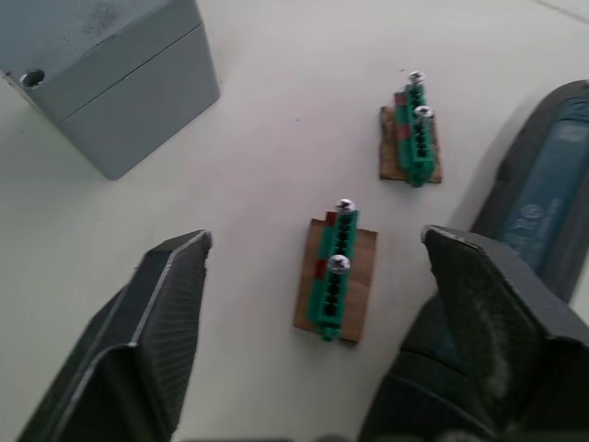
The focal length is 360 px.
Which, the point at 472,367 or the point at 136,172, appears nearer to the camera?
the point at 472,367

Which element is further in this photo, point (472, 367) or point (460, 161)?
point (460, 161)

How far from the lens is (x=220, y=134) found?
16.6cm

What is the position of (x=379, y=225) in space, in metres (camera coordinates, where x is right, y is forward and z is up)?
(0.033, 0.141, -0.002)

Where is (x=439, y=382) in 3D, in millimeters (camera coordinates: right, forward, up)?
(36, 88, -40)

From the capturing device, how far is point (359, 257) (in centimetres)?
13.3

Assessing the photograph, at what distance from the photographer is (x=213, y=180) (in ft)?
0.509

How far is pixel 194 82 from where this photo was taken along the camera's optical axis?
158mm

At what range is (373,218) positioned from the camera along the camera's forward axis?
0.143 metres

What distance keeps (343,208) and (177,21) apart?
9.3cm

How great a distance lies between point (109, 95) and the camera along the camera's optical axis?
131 mm

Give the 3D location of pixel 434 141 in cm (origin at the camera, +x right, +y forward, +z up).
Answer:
(5.9, 15.2, 3.3)

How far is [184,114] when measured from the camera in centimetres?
16.5

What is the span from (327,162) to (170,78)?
0.241 ft

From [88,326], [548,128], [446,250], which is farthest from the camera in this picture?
[548,128]

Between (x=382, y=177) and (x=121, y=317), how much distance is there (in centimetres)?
11.5

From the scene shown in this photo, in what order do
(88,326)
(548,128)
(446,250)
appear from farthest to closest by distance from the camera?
1. (548,128)
2. (446,250)
3. (88,326)

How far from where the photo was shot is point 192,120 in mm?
171

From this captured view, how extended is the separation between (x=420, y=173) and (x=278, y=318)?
77 millimetres

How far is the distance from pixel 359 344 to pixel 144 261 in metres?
0.078

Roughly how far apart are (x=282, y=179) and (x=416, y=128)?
59 mm

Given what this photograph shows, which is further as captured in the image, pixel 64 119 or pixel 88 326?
pixel 64 119

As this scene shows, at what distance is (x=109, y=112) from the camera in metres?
0.136
